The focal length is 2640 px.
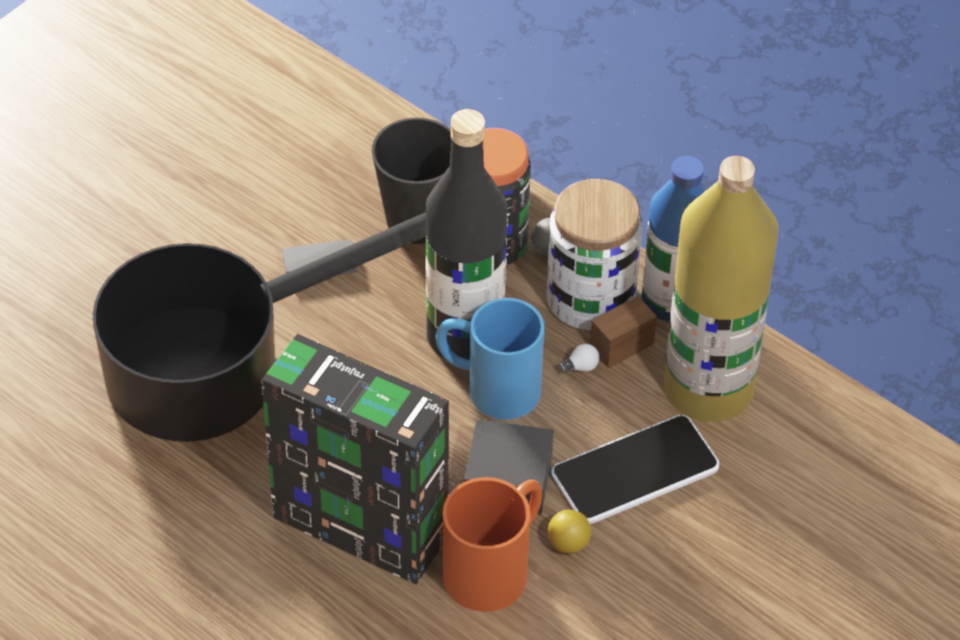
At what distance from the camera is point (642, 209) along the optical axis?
11.575ft

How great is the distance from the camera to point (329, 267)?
8.223 feet

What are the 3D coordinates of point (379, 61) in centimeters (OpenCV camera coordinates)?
(-14.1, -36.3, 369.7)

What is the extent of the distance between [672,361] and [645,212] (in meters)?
1.046

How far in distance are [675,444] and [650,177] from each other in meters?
1.113

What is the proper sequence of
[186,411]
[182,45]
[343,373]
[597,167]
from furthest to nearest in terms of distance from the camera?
[597,167]
[182,45]
[186,411]
[343,373]

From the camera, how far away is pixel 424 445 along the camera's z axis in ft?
7.418

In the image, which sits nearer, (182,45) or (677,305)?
(677,305)

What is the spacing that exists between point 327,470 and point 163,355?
30.0cm

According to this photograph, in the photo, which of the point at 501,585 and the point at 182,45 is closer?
the point at 501,585

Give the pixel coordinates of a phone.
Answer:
[635, 468]

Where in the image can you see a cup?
[410,165]

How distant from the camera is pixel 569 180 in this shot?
140.14 inches

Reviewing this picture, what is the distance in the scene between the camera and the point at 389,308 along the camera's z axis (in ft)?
8.560

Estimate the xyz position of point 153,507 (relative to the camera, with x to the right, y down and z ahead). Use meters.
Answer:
(-0.304, 0.175, 2.454)

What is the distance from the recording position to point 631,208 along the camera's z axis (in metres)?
2.517

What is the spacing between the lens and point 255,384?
8.166 ft

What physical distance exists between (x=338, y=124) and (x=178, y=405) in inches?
17.37

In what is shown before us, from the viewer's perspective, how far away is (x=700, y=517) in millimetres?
2455
